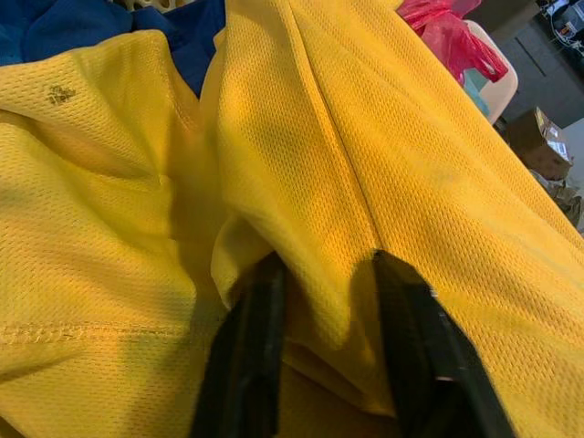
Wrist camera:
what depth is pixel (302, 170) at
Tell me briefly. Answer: 11 cm or so.
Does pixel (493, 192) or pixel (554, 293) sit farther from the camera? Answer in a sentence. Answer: Pixel (493, 192) is deeper.
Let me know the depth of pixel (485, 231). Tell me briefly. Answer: 11 cm or so.
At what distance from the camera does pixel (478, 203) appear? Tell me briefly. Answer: 12 cm.
